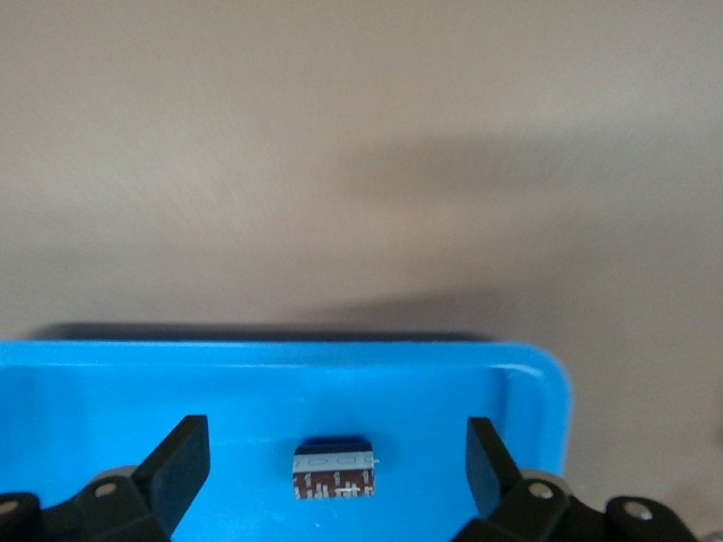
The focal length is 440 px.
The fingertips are 9.7 centimetres off the table.
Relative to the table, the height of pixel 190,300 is 0.0 centimetres.
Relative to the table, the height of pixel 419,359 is 3.1 centimetres.
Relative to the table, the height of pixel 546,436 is 2.8 centimetres.
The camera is 24.3 centimetres above the table.
